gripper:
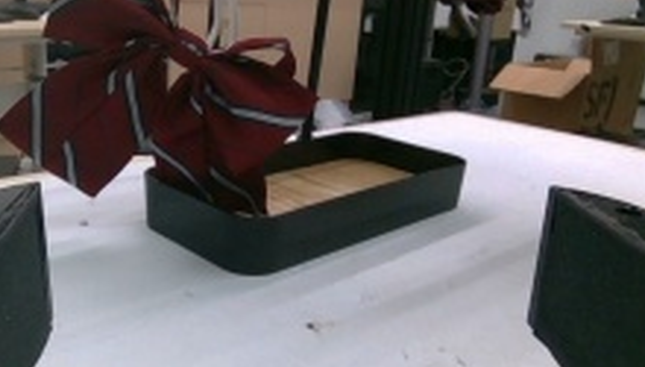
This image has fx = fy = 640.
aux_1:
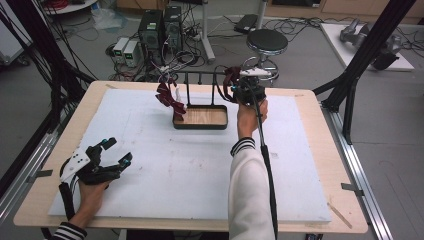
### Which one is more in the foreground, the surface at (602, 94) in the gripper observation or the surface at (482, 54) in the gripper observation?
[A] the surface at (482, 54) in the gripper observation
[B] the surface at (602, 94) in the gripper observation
B

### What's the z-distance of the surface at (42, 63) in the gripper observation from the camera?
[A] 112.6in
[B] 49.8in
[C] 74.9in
C

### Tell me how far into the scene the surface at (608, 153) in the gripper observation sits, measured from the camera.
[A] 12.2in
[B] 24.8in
B

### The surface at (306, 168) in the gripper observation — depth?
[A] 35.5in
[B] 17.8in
B

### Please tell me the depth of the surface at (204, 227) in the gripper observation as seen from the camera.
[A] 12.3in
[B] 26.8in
A

